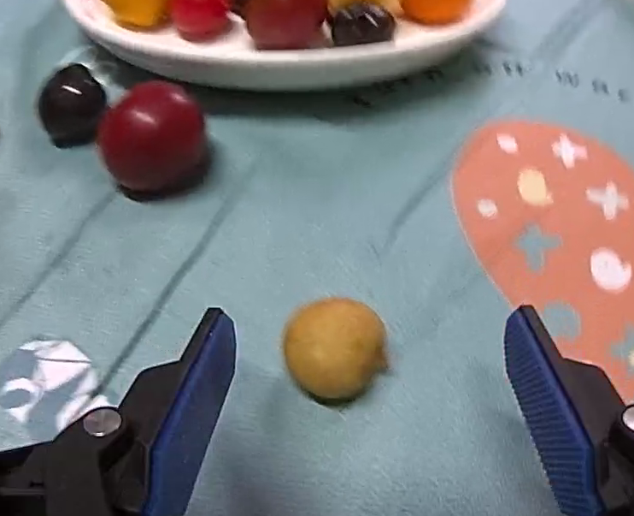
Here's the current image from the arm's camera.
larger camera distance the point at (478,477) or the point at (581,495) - the point at (478,477)
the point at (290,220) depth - 18.0 centimetres
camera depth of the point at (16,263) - 16.5 centimetres
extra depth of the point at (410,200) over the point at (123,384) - 4.2 centimetres
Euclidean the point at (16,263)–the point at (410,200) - 14.4 centimetres
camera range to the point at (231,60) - 18.4 centimetres
